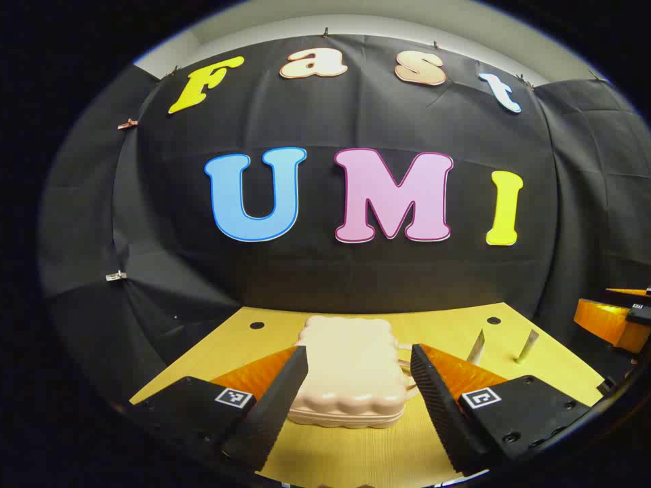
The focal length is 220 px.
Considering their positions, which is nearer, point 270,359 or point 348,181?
point 270,359

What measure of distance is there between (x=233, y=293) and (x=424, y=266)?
0.735 metres

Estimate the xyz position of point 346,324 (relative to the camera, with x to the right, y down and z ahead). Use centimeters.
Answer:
(4.5, 21.6, 47.4)

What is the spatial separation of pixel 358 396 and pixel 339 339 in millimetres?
169

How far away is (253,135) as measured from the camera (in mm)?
597

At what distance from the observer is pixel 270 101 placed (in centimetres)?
56.5

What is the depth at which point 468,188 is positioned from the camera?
0.561 m

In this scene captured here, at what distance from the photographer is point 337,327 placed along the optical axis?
46.0 cm

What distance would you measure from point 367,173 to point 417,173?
0.150 m

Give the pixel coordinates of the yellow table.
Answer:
(361, 454)

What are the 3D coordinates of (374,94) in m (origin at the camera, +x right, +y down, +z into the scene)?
(0.131, -0.548, 0.528)

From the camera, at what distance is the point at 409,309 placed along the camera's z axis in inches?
28.40

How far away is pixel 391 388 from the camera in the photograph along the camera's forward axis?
25.2 cm

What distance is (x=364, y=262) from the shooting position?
26.63 inches

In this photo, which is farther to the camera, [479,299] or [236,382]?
[479,299]

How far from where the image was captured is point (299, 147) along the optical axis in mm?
595

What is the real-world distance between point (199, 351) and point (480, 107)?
1323mm

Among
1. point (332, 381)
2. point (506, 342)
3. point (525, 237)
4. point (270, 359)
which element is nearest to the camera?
point (270, 359)
